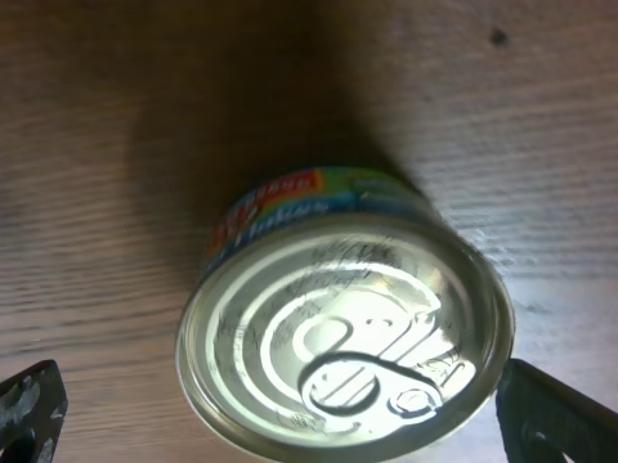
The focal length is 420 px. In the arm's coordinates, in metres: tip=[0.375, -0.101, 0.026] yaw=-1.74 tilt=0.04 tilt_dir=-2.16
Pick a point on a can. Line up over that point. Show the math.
Can: at (345, 338)
Going straight down, the gripper lands at: (282, 375)
Offset right in the picture ~ 0.014 m
Offset up in the picture ~ 0.011 m
Picture right, in the arm's axes = (cos(yaw), sin(yaw)) = (cos(-1.74), sin(-1.74)) = (-0.168, -0.986)
Picture up, in the arm's axes = (-sin(yaw), cos(yaw)) = (0.986, -0.168)
Move = offset right * picture right + offset up * picture up = 0.014 * (-0.168, -0.986) + 0.011 * (0.986, -0.168) = (0.008, -0.016) m
New position = tip + move = (0.375, -0.101) + (0.008, -0.016) = (0.383, -0.117) m
Length of the move = sqrt(0.008**2 + (-0.016)**2) = 0.018 m
Lined up already (within 0.02 m)? 0.018 < 0.02, so yes
